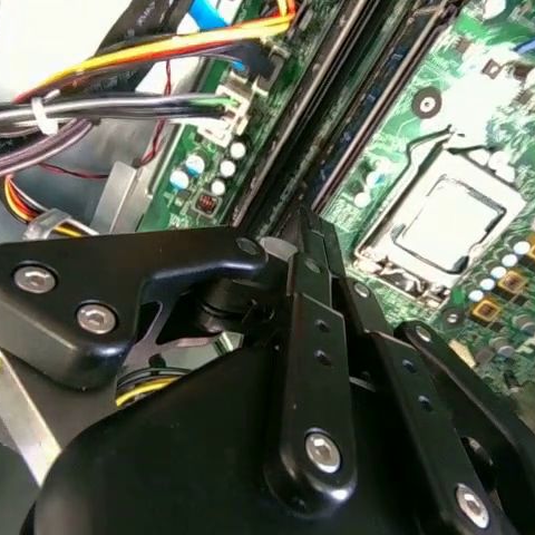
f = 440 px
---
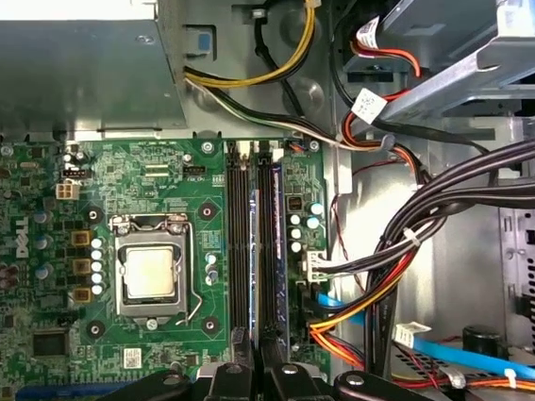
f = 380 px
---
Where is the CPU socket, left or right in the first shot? Right
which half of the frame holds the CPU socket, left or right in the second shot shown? Left
